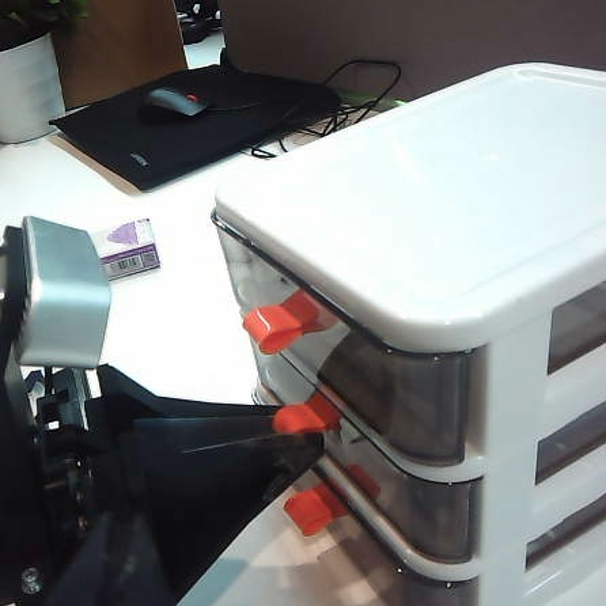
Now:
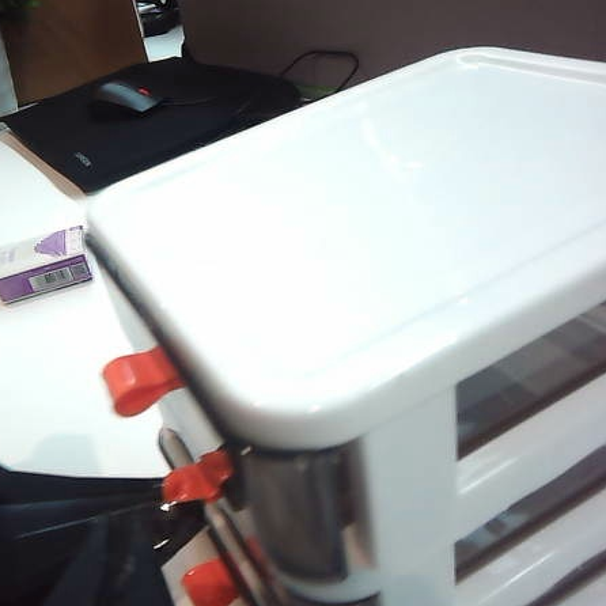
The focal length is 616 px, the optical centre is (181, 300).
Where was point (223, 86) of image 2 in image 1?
[266, 92]
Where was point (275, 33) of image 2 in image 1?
[318, 43]
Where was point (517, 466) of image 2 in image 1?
[587, 384]
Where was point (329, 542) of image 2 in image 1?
[454, 429]
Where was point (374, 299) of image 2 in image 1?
[486, 251]
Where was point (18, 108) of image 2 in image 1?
[65, 112]
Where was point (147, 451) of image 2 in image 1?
hidden
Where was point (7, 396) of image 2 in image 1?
hidden
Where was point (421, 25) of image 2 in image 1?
[463, 38]
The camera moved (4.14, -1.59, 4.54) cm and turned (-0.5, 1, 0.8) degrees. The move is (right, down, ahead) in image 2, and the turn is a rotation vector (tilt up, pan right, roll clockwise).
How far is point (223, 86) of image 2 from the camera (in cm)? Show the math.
Match in image 1: (266, 92)
Lens distortion: small
Corrected for the turn = (266, 92) rotated by (0.5, -1, -0.8) degrees = (252, 85)
Shift in x = 252 - 223 = 29 px
Pixels from centre = 252 - 181 = 71 px
Depth = (focal length × move right - pixels from centre × move ahead) / shift = (616 × 4.14 - 71 × 4.54) / 29 = (2550.24 - 322.34) / 29 = 2227.9 / 29 = 76.8 cm
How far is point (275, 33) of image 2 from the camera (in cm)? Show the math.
Match in image 1: (318, 43)
Lens distortion: small
Corrected for the turn = (318, 43) rotated by (0.5, -1, -0.8) degrees = (304, 36)
Shift in x = 304 - 275 = 29 px
Pixels from centre = 304 - 181 = 123 px
Depth = (focal length × move right - pixels from centre × move ahead) / shift = (616 × 4.14 - 123 × 4.54) / 29 = (2550.24 - 558.42) / 29 = 1991.82 / 29 = 68.7 cm
